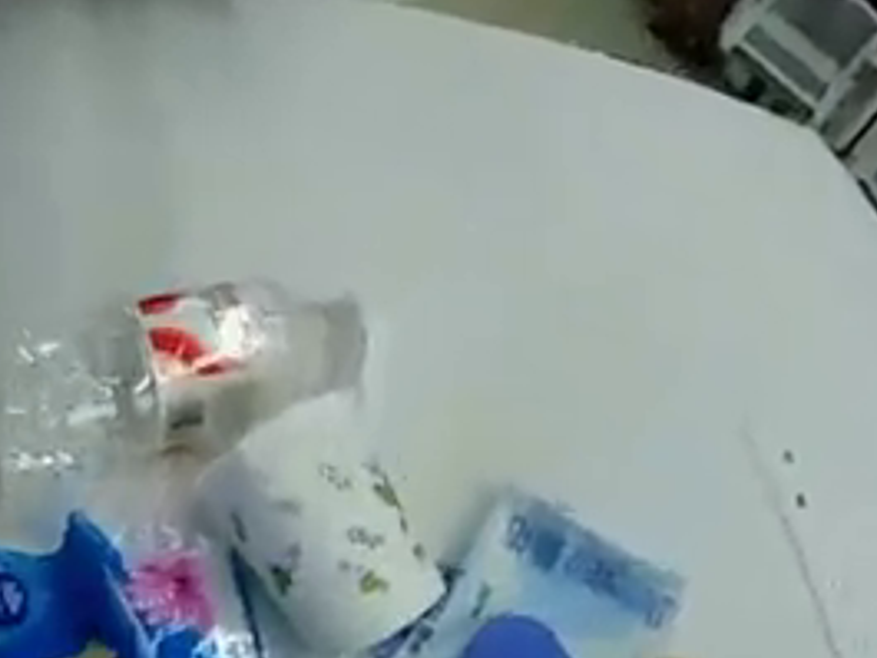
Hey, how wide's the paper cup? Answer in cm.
5.6
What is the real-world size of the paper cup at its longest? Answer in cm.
8.0
